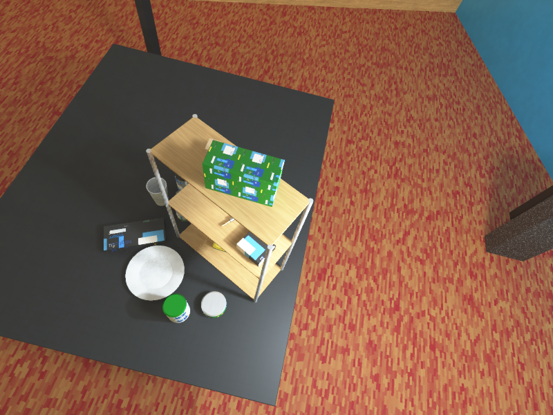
**Question:** the depth at the box at (253, 248)?
**Answer:** 97.9 centimeters

**Question:** Is the cup at (155, 189) farther from the camera than the can at (176, 308), or is it the other way around?
**Answer:** the cup

**Question:** What depth does the camera see the plate at (155, 272) at?
**Answer:** 120.5 centimeters

**Question:** What depth would a depth sensor at the camera report for the spot at pixel (37, 294)?
**Answer:** 112.9 centimeters

**Question:** What's the camera's distance to the spot at pixel (188, 194)?
**Answer:** 107.0 centimeters

**Question:** Does the gap between the lens and the spot at pixel (207, 301) exceed 70 centimeters?
**Answer:** yes

**Question:** how far is it the plate at (155, 272) to the spot at pixel (170, 293)
**Answer:** 10.0 centimeters

